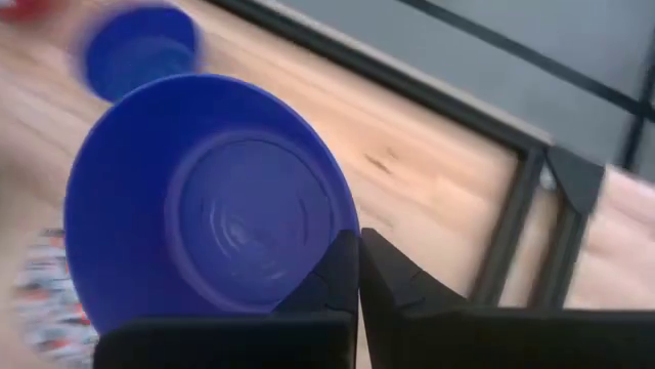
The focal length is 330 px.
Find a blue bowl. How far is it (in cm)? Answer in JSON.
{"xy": [141, 45], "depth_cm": 35.6}
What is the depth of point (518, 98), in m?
1.224
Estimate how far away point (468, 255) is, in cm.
32.5
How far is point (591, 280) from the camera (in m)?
0.310
